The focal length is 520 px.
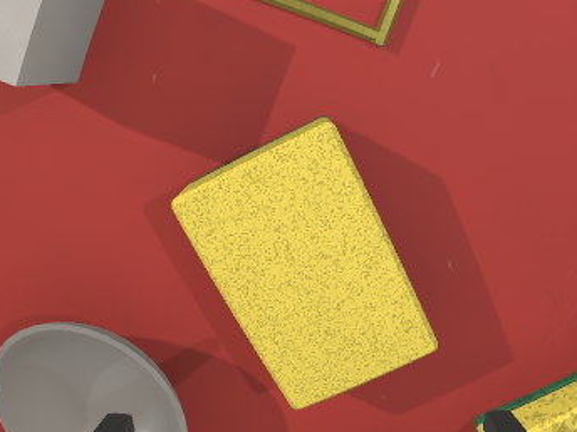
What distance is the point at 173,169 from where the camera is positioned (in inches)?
8.65

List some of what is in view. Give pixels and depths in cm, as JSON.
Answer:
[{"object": "sponge", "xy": [306, 265], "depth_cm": 19.2}, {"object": "bowl", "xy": [77, 392], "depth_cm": 24.7}, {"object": "hex key", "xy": [321, 12], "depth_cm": 19.6}]

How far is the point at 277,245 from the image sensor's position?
191 millimetres

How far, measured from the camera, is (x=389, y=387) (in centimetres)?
24.6

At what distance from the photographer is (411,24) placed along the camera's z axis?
201 millimetres

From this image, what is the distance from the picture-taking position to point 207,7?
201 mm

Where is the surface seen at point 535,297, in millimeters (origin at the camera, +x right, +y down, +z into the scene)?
(120, 40, 232)

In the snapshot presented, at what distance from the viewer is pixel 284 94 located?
21.0cm

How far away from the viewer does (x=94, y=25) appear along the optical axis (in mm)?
203

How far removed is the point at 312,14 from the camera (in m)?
0.20
